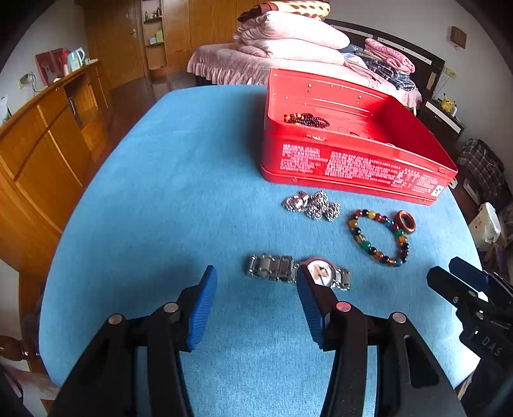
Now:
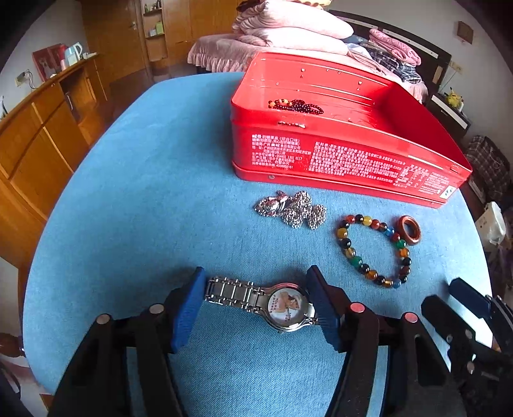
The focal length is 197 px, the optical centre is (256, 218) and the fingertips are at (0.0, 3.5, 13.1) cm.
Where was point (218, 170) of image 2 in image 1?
[247, 173]
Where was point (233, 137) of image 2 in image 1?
[264, 146]
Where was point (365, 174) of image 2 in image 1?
[368, 177]
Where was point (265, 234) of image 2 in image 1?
[294, 225]
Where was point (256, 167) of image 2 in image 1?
[283, 171]
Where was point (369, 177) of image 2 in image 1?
[372, 179]
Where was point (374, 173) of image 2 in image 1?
[375, 176]
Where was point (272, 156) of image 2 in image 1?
[297, 162]
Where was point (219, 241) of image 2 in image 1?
[256, 231]
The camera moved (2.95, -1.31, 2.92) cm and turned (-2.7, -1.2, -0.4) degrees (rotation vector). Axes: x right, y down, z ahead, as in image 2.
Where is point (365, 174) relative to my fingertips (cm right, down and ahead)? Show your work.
In image 1: (368, 177)
Lens distortion: too large to triangulate
Estimated depth ≈ 14.0 cm
Right of the camera ≈ 8.8 cm
Down from the camera ≈ -3.6 cm
From the fingertips = (right, down, depth) - fingertips = (8.8, -3.6, 14.0) - (0.0, 3.5, 13.1) = (8.8, -7.1, 0.9) cm
Would the fingertips close on that exact spot? no
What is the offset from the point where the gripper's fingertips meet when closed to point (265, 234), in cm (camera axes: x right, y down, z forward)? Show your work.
In image 1: (294, 225)
Lens distortion: small
Corrected for the turn = (294, 225) rotated by (2.7, 1.2, 0.4) degrees = (298, 216)
Parallax in x = 298 - 265 = 33 px
Pixels from centre = 298 - 256 = 42 px
Depth = (focal length × move right - pixels from centre × move ahead) / parallax = (197 × 2.95 - 42 × 2.92) / 33 = (581.15 - 122.64) / 33 = 458.51 / 33 = 13.9 cm
Right of the camera = (x - centre x) × depth / focal length = (265 - 256) × 13.9 / 197 = 0.6 cm
Down from the camera = (y - centre y) × depth / focal length = (234 - 218) × 13.9 / 197 = 1.1 cm
From the fingertips = (right, down, depth) - fingertips = (0.6, 1.1, 13.9) - (0.0, 3.5, 13.1) = (0.6, -2.4, 0.8) cm
Would the fingertips close on that exact spot? no
